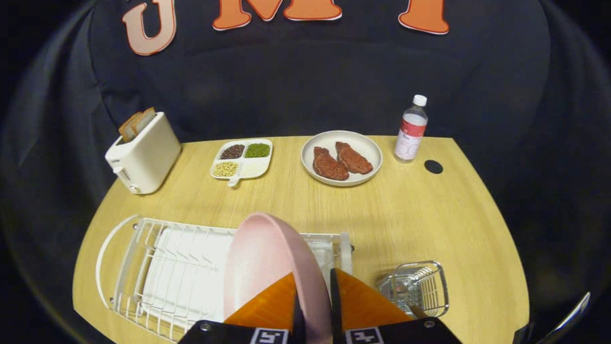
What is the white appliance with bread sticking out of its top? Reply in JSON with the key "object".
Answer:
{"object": "toaster"}
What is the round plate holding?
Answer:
Two reddish-brown pieces that look like meat are on the round plate.
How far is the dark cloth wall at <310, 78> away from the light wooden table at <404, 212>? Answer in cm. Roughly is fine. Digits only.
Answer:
44
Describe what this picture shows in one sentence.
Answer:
A gripper holds a pink dish over a white rack on a light wooden table set with kitchen items and food, in front of a dark cloth backdrop with orange letters.
